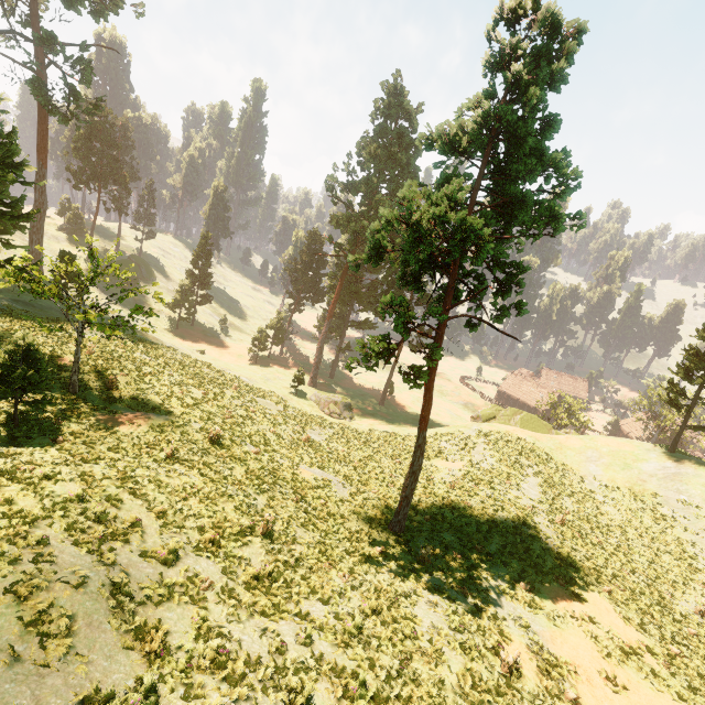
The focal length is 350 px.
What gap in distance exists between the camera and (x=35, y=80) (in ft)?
102

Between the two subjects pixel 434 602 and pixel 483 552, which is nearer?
pixel 434 602

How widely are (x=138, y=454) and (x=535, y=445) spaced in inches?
1333

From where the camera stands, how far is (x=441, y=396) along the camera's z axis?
7712 cm

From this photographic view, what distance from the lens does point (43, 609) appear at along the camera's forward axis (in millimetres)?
6688

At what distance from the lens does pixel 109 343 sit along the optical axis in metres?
26.4

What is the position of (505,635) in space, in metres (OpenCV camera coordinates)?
(5.19, 9.61, 11.98)

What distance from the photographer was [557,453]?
34719mm

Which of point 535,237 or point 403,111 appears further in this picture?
point 403,111

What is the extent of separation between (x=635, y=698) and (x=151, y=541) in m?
16.0

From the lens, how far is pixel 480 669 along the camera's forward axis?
10.2 meters

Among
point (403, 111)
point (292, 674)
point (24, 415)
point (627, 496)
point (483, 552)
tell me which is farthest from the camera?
point (403, 111)

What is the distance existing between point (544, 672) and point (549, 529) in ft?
37.1

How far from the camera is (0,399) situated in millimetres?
11938

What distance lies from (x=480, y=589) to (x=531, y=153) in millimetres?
18329

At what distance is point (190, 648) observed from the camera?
752 cm

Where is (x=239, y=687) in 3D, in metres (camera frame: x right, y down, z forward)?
(-2.16, 6.42, 6.74)

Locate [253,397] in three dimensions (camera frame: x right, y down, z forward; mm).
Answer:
(-8801, 3983, 31469)

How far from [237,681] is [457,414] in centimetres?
6575

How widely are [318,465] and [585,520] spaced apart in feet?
64.7

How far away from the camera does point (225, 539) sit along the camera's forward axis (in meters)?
12.2

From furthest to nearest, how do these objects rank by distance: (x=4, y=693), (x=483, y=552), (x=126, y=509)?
(x=483, y=552)
(x=126, y=509)
(x=4, y=693)

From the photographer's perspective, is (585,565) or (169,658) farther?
(585,565)
